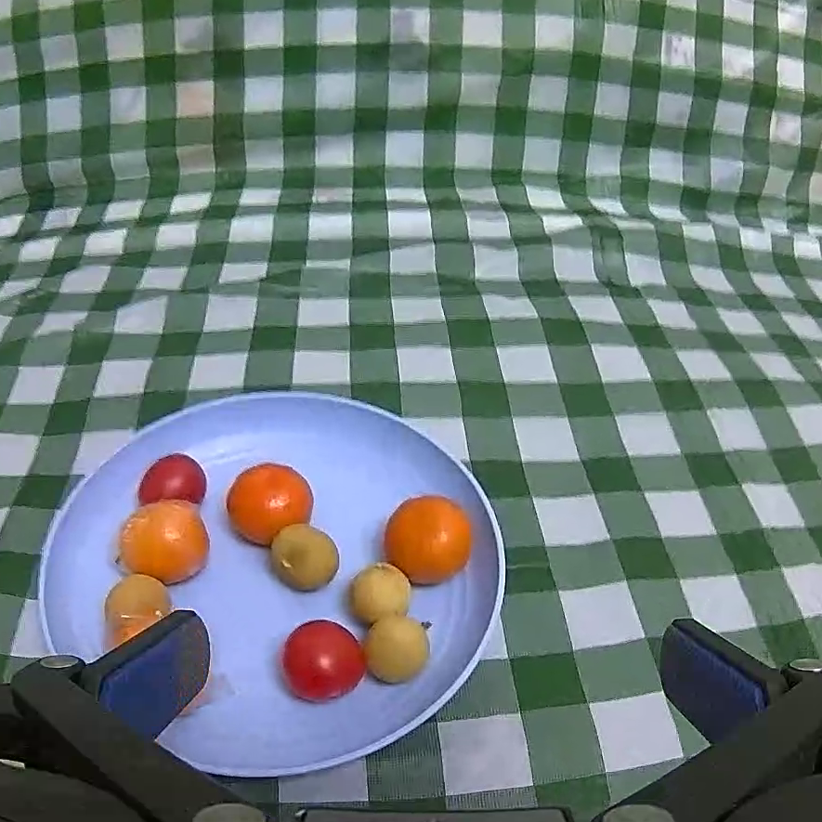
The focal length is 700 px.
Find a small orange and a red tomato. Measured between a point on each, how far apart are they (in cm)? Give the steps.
Small orange: pixel (428, 537), depth ≈ 28.7 cm
Red tomato: pixel (319, 654), depth ≈ 25.1 cm
Gap in the image plane ≈ 5.7 cm
Depth gap = 28.7 - 25.1 = 3.6 cm
Distance = sqrt(gap in the image plane^2 + depth gap^2) = sqrt(5.7^2 + 3.6^2) = 6.7 cm
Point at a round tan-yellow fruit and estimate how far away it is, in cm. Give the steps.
Pixel: (304, 557)
Edge pixels: (272, 542), (335, 573)
Apparent size = sqrt((335 - 272)^2 + (573 - 542)^2) = 70 px
Physical size ≈ 3.0 cm
Depth = focal length * physical size / apparent size = 700 * 3.0 / 70 = 30.0 cm
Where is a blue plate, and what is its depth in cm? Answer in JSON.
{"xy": [360, 461], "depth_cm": 34.7}
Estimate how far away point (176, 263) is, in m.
0.486
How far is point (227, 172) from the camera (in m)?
0.564
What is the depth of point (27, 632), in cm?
26.5
